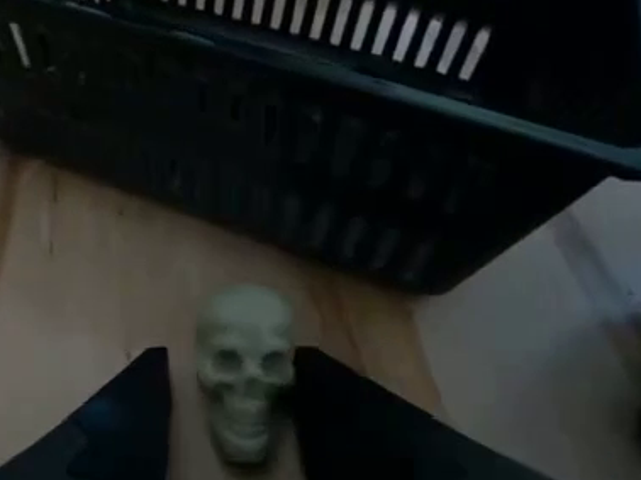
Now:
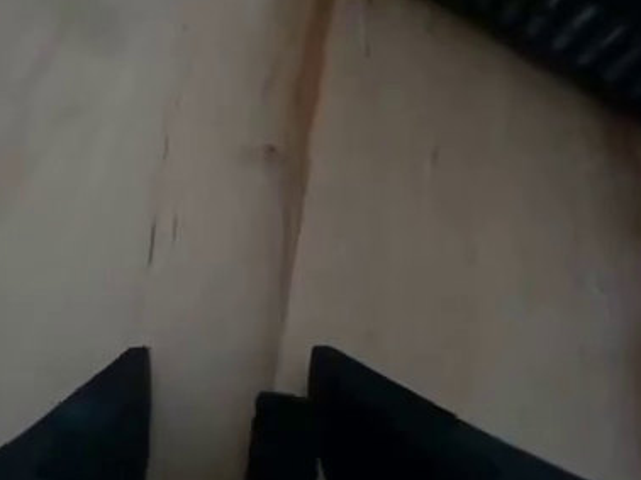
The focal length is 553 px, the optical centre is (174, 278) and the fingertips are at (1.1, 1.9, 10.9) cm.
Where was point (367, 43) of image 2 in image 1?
[50, 240]
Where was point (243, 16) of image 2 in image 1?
out of view
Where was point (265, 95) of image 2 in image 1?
out of view
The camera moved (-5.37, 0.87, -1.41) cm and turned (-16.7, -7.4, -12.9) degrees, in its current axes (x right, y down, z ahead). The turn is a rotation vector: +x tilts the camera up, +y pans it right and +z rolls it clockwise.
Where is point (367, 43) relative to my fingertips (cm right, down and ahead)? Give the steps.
In image 1: (50, 240)
Lens distortion: small
With the camera's turn undone = (50, 240) rotated by (16.7, 7.4, 12.9) degrees = (148, 53)
Shift in x = 148 − 367 = -219 px
Pixels from centre = 148 − 174 = -26 px
Depth = (focal length × move right − pixels from centre × move ahead) ÷ shift = (553 × (-5.37) − (-26) × (-1.41)) ÷ (-219) = (-2969.61 − 36.66) ÷ (-219) = -3006.27 ÷ (-219) = 13.7 cm
Right of the camera = (x − centre x) × depth ÷ focal length = (367 − 174) × 13.7 ÷ 553 = 4.8 cm
Down from the camera = (y − centre y) × depth ÷ focal length = (43 − 278) × 13.7 ÷ 553 = -5.8 cm
From the fingertips = (right, down, depth) − fingertips = (4.8, -5.8, 13.7) − (1.1, 1.9, 10.9) = (3.7, -7.7, 2.8) cm
Is that point where the fingertips would close? no
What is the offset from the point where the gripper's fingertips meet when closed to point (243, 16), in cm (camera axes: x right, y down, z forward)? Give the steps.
In image 1: out of view, so can't triangulate
Estimated depth ≈ 13.8 cm
Right of the camera = (x − centre x) × depth ÷ focal length = (243 − 174) × 13.8 ÷ 553 = 1.7 cm
Down from the camera = (y − centre y) × depth ÷ focal length = (16 − 278) × 13.8 ÷ 553 = -6.5 cm
From the fingertips = (right, down, depth) − fingertips = (1.7, -6.5, 13.8) − (1.1, 1.9, 10.9) = (0.6, -8.4, 2.9) cm
Is that point where the fingertips would close? no
